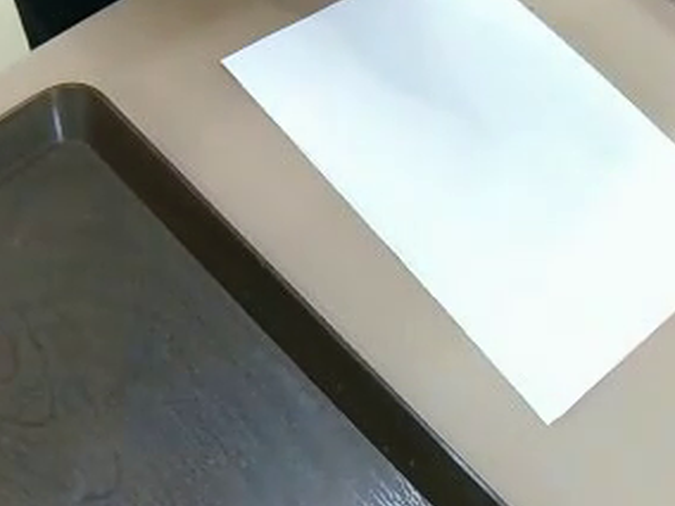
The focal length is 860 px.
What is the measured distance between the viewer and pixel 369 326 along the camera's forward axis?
0.455m

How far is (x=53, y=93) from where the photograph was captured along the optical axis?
47.7 centimetres

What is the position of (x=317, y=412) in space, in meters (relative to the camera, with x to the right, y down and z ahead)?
(-0.010, 0.080, 0.425)

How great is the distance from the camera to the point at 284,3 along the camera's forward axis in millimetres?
565

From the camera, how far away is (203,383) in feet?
1.397

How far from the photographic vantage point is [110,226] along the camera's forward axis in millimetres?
462

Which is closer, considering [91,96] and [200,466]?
[200,466]

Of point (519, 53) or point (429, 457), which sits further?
point (519, 53)

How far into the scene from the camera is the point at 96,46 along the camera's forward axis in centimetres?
52.8

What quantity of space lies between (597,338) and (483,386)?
7.7 centimetres

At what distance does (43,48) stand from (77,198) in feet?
0.408

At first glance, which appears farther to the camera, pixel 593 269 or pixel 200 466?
pixel 593 269

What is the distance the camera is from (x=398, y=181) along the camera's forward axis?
1.652 ft

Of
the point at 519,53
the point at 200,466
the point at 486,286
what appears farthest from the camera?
the point at 519,53

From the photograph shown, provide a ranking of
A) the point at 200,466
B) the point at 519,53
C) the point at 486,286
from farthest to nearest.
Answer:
the point at 519,53 > the point at 486,286 > the point at 200,466

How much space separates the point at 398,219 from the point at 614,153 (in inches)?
6.34

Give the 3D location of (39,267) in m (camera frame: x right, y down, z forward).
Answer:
(-0.161, 0.005, 0.445)

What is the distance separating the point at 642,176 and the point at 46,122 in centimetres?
37.1

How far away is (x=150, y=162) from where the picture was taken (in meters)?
0.465

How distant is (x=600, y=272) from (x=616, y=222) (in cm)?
4.1

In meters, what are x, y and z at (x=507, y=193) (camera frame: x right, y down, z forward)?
(0.102, -0.037, 0.510)

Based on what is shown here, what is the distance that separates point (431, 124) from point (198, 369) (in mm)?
214

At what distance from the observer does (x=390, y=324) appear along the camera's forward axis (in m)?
0.458
